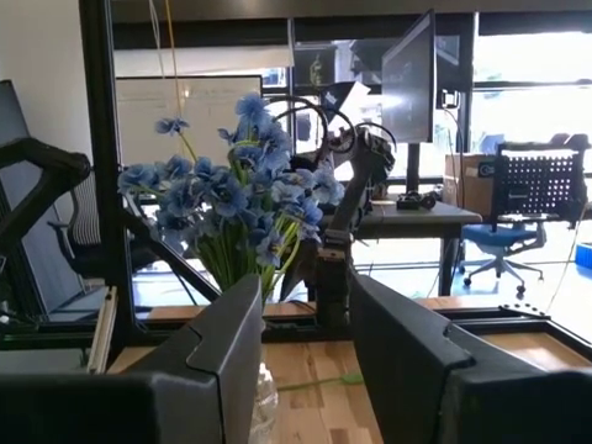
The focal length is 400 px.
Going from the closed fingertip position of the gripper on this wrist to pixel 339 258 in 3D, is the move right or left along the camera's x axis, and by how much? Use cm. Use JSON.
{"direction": "right", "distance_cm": 6.6}

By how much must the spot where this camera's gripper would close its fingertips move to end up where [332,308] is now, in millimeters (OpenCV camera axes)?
(57, 131, 583)

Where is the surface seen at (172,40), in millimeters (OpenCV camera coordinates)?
(-925, -1356, 2920)

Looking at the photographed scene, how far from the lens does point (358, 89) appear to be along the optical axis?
3251mm

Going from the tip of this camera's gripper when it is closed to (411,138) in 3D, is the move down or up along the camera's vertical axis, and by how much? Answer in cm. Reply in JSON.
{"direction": "up", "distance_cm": 25.7}

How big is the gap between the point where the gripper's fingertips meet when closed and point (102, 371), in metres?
0.585

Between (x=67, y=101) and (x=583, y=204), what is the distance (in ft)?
11.597

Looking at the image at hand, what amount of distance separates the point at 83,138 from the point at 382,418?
3.477 m

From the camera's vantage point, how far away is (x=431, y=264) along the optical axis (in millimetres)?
3661

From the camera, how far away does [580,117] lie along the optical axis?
3.605 m

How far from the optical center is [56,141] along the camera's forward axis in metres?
3.036

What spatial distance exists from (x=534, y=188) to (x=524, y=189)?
0.053 meters

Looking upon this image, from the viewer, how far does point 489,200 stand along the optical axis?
227.4 centimetres

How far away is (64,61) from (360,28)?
2302mm

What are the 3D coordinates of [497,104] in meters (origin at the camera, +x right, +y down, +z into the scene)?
(1.733, -1.017, 3.537)

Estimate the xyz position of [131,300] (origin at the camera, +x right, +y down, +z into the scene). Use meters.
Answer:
(-0.274, 0.130, 0.650)

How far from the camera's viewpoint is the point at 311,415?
0.490m

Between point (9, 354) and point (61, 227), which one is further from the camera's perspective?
point (61, 227)

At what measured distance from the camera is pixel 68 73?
2.961 meters

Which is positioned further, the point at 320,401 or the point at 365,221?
the point at 365,221

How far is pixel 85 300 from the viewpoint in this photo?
122.61 inches

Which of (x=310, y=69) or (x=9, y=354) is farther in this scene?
(x=310, y=69)

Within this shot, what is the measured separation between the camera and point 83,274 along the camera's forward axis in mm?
2359

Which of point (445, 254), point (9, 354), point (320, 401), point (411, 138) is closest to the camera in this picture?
point (320, 401)

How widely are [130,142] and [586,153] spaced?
2.961 metres

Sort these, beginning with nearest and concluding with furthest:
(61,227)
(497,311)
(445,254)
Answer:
(497,311), (61,227), (445,254)

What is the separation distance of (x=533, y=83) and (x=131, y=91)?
3.329 metres
